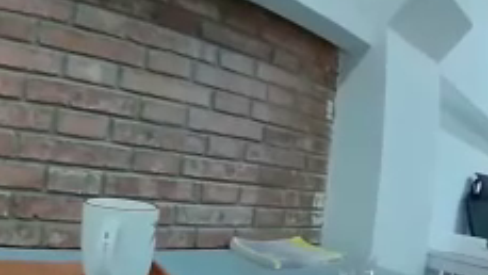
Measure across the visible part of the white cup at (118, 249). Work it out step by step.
Actual size ≈ 6.8 cm
Edge pixels: (82, 249), (154, 249)
Size in the image = 154 − 82 = 72 px
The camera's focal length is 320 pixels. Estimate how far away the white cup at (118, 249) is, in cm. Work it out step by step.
Depth = focal length × actual size / size in the image = 320 × 6.8 / 72 = 30.2 cm
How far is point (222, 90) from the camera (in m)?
0.806
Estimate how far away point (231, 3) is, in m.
0.803
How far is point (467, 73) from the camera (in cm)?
132.0
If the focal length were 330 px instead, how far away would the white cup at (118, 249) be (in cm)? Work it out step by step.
Depth = focal length × actual size / size in the image = 330 × 6.8 / 72 = 31.2 cm
